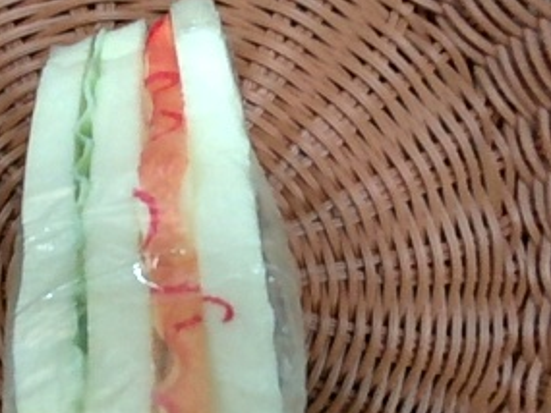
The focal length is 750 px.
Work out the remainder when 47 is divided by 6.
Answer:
5
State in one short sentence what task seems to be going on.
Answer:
A wrapped sandwich is being picked up from or placed into a wicker basket.
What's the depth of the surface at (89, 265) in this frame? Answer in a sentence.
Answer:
The distance from the camera to the surface at (89, 265) comes out to 5.4 in.
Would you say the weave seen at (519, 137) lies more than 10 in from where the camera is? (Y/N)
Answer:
N
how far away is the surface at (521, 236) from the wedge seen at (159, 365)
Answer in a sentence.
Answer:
The estimated distance from the surface at (521, 236) to the wedge seen at (159, 365) is 5.2 in.
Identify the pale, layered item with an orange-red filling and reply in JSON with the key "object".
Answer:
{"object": "sandwich"}
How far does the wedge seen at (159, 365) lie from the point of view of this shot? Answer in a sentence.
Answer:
The z-distance from the camera to the wedge seen at (159, 365) is 4.9 in.
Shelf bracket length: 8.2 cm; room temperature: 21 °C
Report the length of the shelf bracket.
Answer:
8.2 cm
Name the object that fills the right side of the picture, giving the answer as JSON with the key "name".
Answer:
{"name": "wicker basket"}
